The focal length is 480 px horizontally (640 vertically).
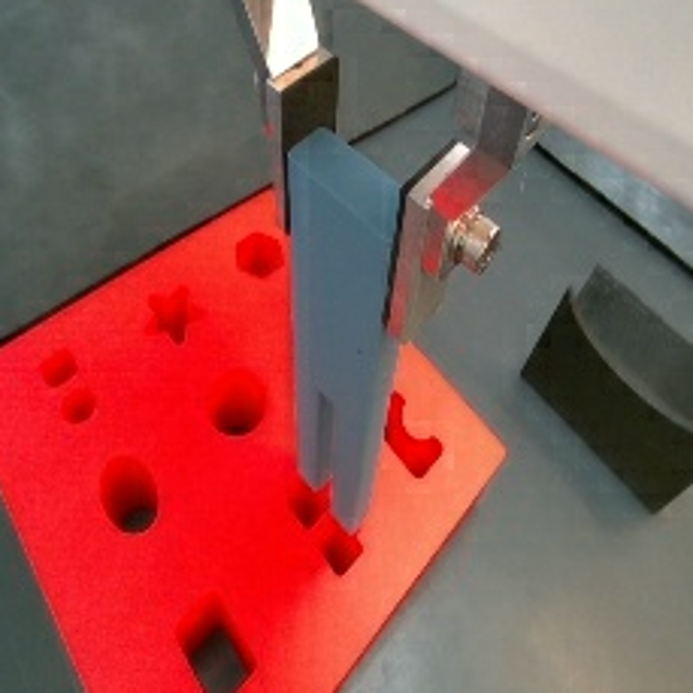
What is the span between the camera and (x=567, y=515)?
13.06 inches

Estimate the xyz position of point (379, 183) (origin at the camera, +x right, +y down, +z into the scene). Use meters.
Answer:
(0.009, -0.033, 0.129)

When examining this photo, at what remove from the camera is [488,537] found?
31.4 cm

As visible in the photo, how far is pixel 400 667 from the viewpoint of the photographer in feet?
0.87

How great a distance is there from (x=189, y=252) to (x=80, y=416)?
10.7cm

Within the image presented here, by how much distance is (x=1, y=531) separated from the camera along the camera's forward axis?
10.36 inches

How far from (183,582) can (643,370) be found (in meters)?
0.37

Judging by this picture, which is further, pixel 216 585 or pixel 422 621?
pixel 422 621

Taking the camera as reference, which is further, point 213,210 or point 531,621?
point 213,210

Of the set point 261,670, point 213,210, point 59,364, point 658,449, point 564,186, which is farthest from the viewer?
point 564,186

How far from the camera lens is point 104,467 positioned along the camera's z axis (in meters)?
0.24

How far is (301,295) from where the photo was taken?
0.16 m

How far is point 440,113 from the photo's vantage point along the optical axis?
0.56 metres

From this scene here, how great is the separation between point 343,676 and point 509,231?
36.6 centimetres

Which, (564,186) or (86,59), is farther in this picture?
(564,186)

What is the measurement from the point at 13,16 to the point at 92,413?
0.22 meters

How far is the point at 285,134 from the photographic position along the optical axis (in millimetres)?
132

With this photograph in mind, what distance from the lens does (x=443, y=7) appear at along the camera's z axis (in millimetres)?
74

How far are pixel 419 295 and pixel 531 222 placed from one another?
41.3 cm

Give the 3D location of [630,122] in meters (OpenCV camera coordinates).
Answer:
(0.038, -0.023, 0.065)

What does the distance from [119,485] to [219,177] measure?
0.23 meters

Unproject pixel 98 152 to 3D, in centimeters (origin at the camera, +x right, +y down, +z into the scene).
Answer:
(-18.8, -11.0, 34.9)

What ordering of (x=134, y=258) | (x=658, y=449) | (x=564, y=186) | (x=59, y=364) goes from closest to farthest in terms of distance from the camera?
(x=59, y=364)
(x=658, y=449)
(x=134, y=258)
(x=564, y=186)
